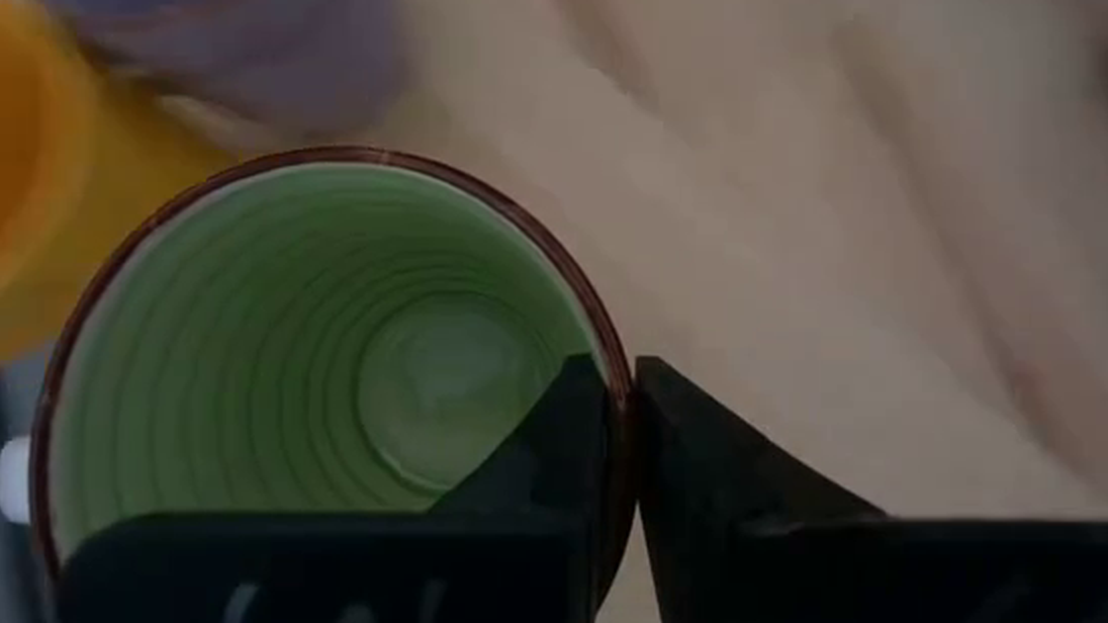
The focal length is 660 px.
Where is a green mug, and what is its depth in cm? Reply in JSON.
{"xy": [334, 318], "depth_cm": 14.9}
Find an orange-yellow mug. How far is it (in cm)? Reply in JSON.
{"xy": [57, 158], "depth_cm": 15.3}
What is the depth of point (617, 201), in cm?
23.2
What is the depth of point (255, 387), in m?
0.136
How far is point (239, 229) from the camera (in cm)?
10.9
